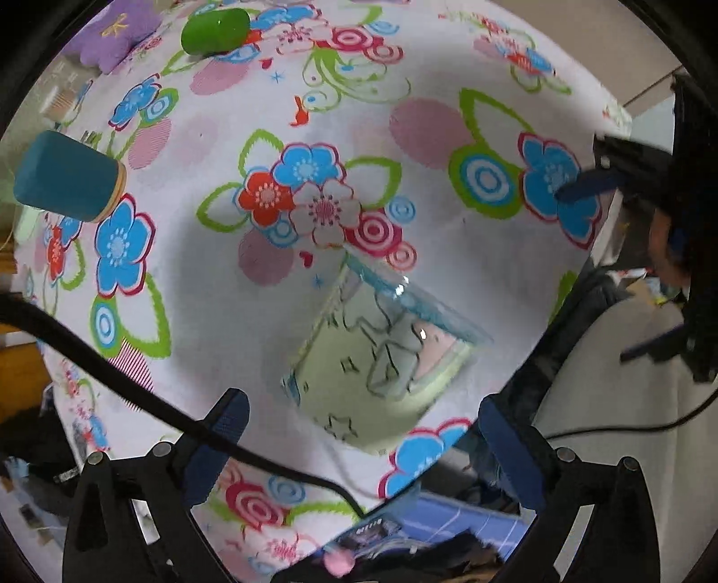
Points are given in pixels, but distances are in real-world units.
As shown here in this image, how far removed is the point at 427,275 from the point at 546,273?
0.283 ft

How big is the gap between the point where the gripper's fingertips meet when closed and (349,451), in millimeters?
61

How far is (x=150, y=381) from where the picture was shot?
16.0cm

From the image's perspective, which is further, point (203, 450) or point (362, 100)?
point (362, 100)

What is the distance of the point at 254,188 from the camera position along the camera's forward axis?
0.501 feet

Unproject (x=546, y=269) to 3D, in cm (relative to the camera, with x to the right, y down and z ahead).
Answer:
(12.4, -2.9, 15.3)

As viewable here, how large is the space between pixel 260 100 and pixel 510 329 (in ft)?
0.780

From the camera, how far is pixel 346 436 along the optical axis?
9.9 cm

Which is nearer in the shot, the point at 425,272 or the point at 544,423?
the point at 425,272

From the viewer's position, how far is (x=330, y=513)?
0.531ft

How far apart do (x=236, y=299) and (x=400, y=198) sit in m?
0.116

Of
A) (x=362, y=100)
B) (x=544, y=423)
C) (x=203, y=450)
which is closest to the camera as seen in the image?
(x=203, y=450)

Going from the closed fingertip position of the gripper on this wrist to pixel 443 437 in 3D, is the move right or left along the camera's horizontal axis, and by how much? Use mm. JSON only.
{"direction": "right", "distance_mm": 52}

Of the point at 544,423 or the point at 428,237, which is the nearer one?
the point at 428,237

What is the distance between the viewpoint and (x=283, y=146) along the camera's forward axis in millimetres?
151

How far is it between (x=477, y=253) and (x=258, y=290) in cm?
13.3

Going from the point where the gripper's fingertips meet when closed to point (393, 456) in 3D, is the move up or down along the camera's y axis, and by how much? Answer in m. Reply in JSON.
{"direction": "down", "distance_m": 0.057}

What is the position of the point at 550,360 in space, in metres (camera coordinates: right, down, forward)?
(0.238, 0.060, 0.284)

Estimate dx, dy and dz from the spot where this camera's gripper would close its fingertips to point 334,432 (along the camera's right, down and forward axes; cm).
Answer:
(-1.0, 1.1, -3.1)

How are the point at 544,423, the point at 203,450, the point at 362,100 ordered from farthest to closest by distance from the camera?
1. the point at 544,423
2. the point at 362,100
3. the point at 203,450

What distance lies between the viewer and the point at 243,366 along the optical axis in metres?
0.158

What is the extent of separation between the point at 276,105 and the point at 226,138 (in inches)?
1.68

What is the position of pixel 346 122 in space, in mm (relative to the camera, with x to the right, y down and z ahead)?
(-10, -125, 150)

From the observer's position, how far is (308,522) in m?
0.163

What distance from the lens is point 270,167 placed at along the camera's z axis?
0.152 m

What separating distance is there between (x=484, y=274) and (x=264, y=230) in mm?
136

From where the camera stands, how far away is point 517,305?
0.155 metres
